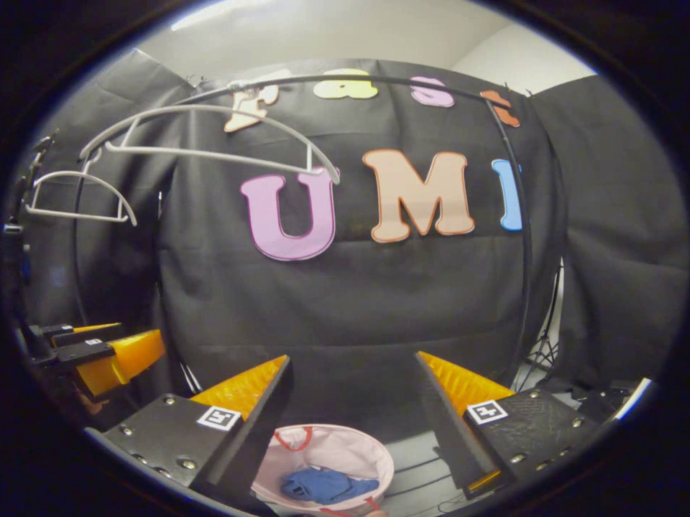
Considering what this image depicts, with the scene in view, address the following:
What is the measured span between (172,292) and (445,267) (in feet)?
2.831

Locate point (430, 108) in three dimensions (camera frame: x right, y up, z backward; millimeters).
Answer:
(316, 644, -647)

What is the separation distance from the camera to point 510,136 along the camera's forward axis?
2.150 feet

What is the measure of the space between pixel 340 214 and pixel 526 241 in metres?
0.475

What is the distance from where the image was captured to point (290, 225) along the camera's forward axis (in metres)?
0.639

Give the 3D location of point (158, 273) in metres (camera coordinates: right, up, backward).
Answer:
(-0.592, -0.048, -0.550)

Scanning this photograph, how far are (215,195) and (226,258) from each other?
235mm

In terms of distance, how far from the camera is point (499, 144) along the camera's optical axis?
2.140 ft

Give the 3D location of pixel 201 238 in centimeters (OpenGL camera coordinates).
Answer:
(-45.1, 7.6, -62.0)

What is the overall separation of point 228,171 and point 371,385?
90.9cm

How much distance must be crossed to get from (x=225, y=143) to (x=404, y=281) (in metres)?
0.780

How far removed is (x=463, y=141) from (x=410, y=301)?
66.8 centimetres

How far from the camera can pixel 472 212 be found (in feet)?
2.145

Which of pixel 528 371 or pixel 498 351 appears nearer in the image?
pixel 498 351

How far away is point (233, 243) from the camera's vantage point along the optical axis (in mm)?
631

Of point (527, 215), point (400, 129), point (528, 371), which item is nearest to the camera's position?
point (527, 215)

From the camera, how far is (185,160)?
588 mm

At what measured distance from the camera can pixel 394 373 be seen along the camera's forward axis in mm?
632

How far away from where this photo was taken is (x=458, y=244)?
654 millimetres

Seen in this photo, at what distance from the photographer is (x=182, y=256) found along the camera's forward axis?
592 mm

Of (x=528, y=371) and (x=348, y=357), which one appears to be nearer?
(x=348, y=357)

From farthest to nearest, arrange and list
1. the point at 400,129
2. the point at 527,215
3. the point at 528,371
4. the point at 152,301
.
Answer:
the point at 528,371
the point at 400,129
the point at 152,301
the point at 527,215
